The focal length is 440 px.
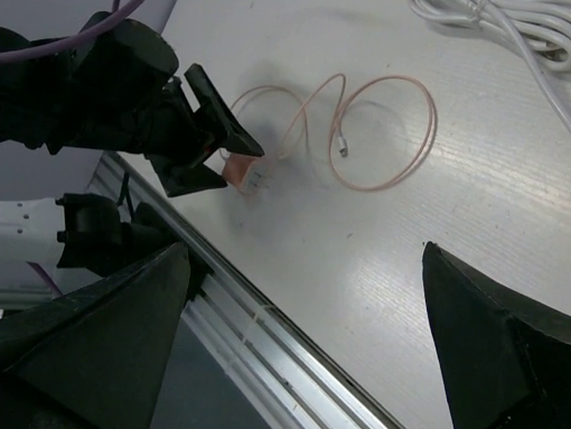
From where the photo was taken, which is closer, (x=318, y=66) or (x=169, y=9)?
(x=318, y=66)

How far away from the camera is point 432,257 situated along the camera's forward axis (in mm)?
132

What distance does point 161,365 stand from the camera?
12.9 centimetres

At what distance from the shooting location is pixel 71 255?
50.8 cm

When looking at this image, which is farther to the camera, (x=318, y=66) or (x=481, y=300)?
(x=318, y=66)

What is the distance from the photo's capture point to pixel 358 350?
0.407m

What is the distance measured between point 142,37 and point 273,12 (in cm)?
29.6

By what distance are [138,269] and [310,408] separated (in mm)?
361

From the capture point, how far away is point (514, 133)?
0.347m

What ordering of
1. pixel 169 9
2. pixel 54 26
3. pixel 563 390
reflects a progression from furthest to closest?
1. pixel 169 9
2. pixel 54 26
3. pixel 563 390

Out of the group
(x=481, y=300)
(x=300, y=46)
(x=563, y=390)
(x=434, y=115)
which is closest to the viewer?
(x=563, y=390)

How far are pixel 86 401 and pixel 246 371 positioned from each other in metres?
0.425

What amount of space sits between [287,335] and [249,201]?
6.71 inches

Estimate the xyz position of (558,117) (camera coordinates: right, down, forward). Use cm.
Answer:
(21.4, -7.6, 32.6)

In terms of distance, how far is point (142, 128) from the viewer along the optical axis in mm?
407

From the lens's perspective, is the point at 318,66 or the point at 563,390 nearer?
the point at 563,390

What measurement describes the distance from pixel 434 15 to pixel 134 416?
1.350 feet

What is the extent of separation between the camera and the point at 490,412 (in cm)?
8.6

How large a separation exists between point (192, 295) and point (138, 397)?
0.476 meters

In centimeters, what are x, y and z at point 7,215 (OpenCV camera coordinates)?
(-28.8, 0.1, 47.7)

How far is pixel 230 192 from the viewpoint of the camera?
57.6cm

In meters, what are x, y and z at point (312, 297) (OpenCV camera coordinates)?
(0.029, 0.085, 0.454)

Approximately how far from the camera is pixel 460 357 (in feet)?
0.342
